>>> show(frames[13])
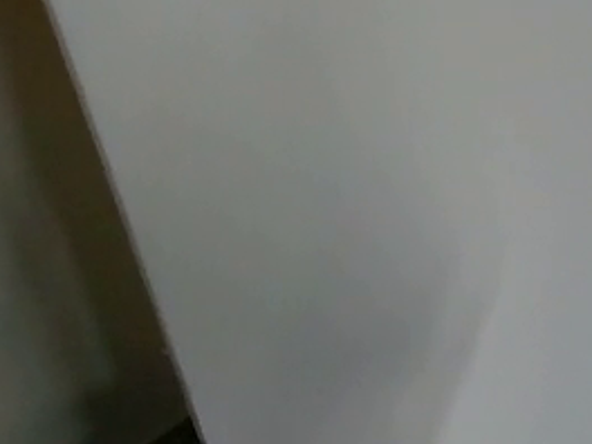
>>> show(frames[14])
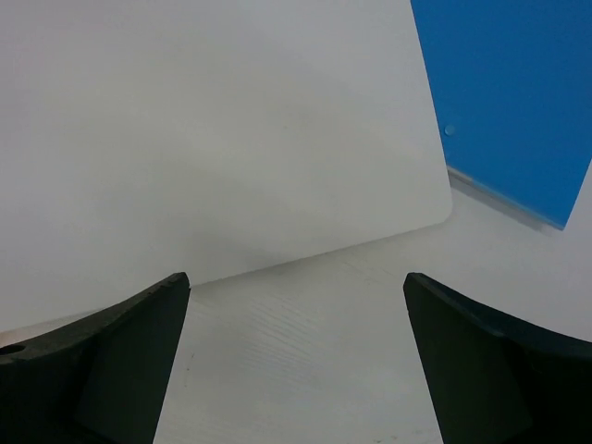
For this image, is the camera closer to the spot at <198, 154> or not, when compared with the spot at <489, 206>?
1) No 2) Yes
2)
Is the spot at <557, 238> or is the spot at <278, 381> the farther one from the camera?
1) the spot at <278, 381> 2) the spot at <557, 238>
2)
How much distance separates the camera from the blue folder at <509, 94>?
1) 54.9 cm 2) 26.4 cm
2)
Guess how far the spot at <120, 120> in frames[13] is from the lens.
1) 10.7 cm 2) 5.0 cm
1)
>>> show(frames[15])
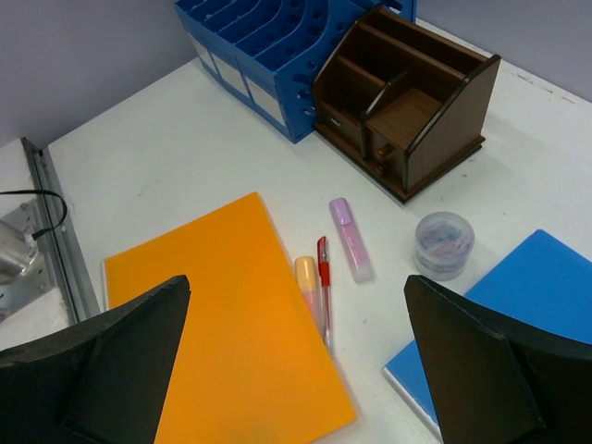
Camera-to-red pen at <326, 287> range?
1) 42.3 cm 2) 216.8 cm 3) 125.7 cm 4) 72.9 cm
1)
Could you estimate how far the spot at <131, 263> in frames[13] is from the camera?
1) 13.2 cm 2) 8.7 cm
1)
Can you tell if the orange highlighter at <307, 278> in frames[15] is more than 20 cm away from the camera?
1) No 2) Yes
2)
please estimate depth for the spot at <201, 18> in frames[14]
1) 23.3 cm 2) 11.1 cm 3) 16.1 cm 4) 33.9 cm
1)
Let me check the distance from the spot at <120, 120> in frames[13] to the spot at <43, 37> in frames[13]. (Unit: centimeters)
1.5 cm.
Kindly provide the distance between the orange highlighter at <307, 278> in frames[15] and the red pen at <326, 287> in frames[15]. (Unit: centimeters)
2.4 cm.
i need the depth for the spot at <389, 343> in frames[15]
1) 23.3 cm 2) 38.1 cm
2)
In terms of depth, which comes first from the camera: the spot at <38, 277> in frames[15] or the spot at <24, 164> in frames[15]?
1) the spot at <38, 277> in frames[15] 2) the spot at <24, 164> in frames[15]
1)
